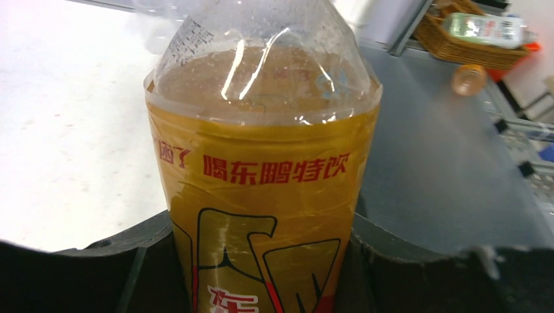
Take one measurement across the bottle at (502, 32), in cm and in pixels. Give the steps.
True size ≈ 23.4 cm
Endpoints: (444, 27), (536, 35)
Apparent size = sqrt((536 - 444)^2 + (35 - 27)^2) = 92 px
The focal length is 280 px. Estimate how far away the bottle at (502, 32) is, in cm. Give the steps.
Distance = focal length * true size / apparent size = 280 * 23.4 / 92 = 71.2 cm
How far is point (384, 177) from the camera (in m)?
0.508
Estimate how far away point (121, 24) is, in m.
0.592
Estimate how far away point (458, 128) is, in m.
0.631
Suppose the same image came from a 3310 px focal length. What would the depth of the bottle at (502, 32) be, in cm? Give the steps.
Distance = focal length * true size / apparent size = 3310 * 23.4 / 92 = 841.9 cm
